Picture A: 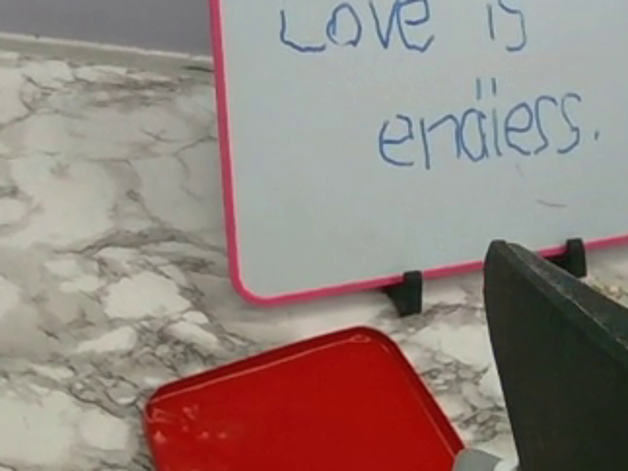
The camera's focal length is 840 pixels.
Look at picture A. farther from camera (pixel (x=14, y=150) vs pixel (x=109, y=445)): Pixel (x=14, y=150)
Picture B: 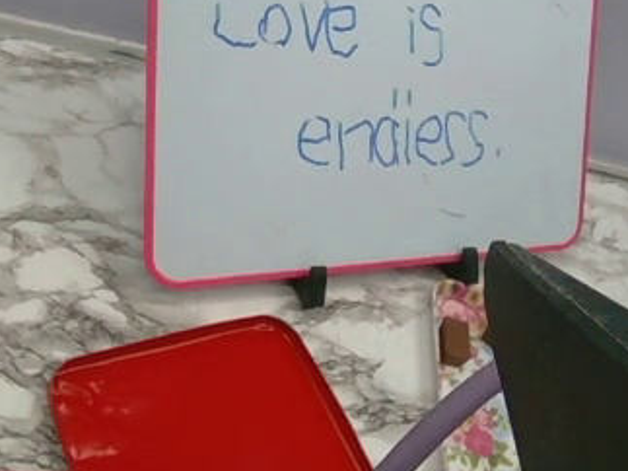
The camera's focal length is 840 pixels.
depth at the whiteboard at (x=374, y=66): 63.9 cm
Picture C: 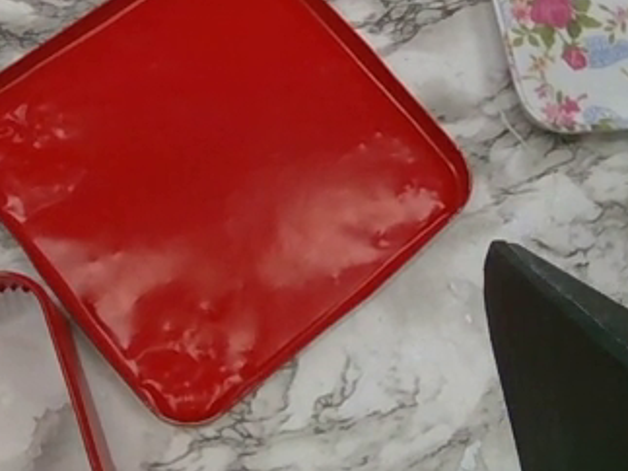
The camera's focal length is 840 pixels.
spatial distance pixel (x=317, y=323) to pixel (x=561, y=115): 16.5 cm
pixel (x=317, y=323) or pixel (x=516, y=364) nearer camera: Pixel (x=516, y=364)
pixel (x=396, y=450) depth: 37.4 cm
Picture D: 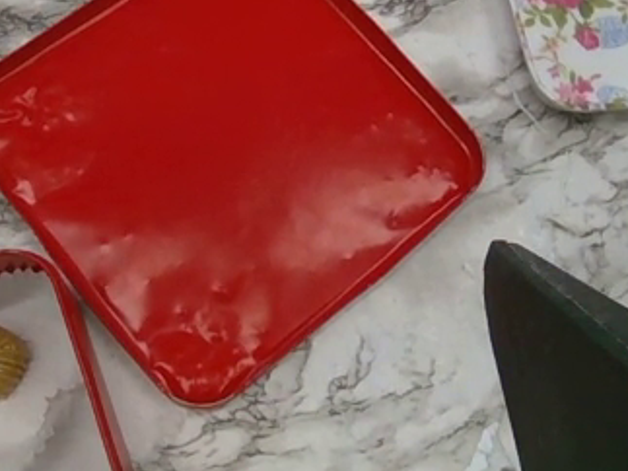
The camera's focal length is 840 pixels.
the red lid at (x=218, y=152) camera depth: 38.6 cm
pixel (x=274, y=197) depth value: 38.4 cm
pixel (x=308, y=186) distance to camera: 38.8 cm
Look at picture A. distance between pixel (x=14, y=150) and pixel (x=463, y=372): 37.5 cm
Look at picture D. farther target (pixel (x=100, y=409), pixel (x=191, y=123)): Pixel (x=191, y=123)
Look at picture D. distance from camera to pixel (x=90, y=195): 37.2 cm
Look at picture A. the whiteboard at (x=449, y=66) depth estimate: 61.0 cm
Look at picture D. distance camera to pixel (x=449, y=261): 39.2 cm
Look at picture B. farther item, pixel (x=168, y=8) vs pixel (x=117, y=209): Pixel (x=117, y=209)
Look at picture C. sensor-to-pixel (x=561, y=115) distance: 42.7 cm
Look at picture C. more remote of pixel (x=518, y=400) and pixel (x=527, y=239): Pixel (x=527, y=239)
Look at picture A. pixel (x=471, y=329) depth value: 63.5 cm
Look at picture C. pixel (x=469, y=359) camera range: 39.0 cm
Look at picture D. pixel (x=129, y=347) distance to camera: 35.4 cm
